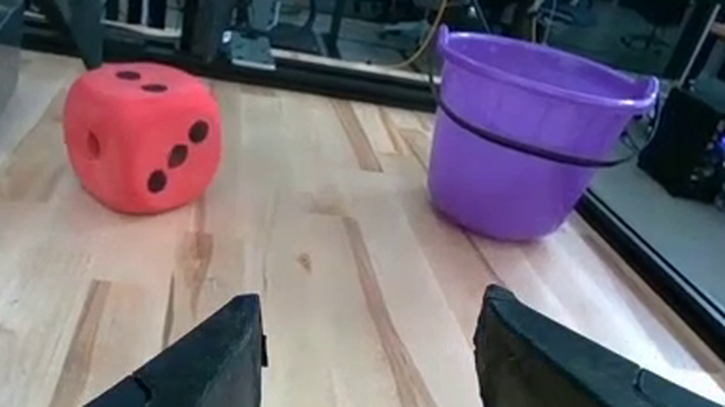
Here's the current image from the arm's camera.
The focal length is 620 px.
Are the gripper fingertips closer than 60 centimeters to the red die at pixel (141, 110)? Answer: Yes
